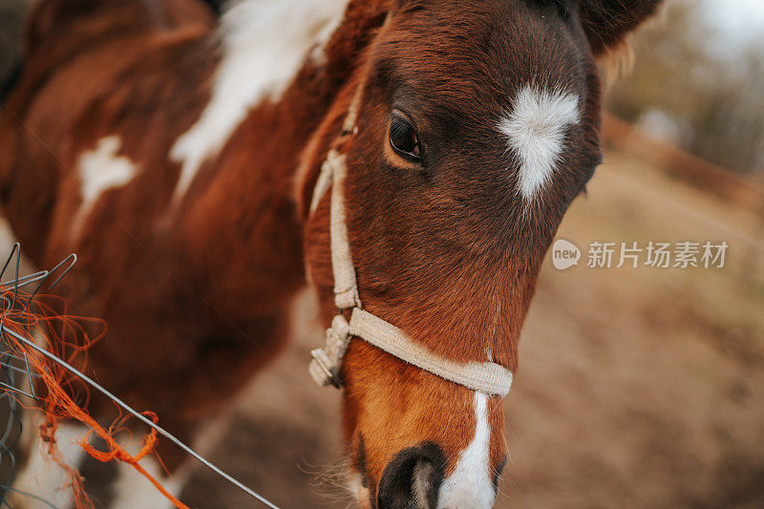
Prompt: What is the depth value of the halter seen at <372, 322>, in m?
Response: From the viewpoint of this photo, the halter seen at <372, 322> is 0.514 meters away.

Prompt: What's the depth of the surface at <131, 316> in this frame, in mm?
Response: From where the picture was taken, the surface at <131, 316> is about 702 millimeters away.

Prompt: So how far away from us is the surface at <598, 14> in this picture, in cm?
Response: The camera sees the surface at <598, 14> at a depth of 59.0 centimeters.

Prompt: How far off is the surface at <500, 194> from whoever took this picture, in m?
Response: The surface at <500, 194> sits 0.482 meters from the camera.

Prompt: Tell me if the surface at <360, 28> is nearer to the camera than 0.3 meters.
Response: No

